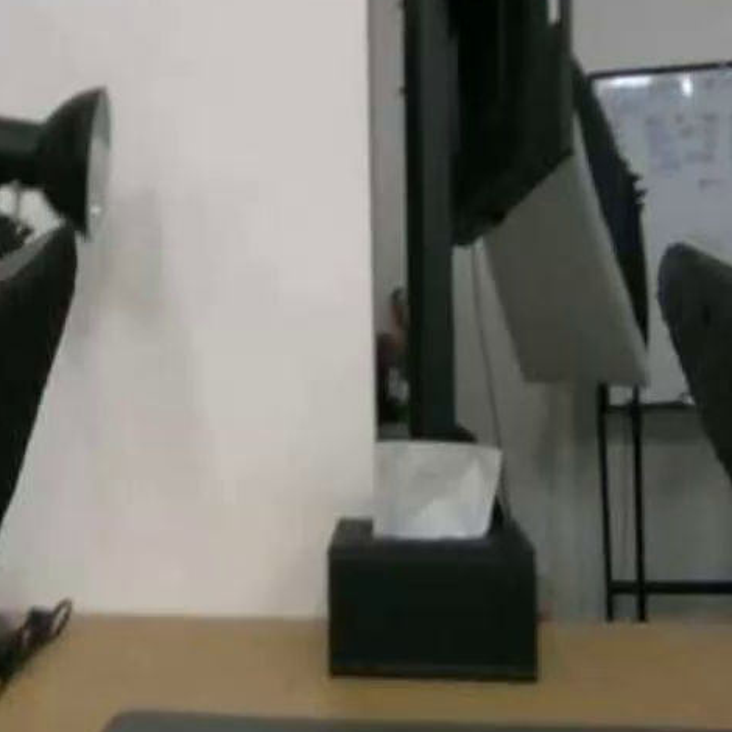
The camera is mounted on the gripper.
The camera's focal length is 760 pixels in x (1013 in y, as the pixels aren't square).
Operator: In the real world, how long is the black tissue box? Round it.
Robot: 8 in.
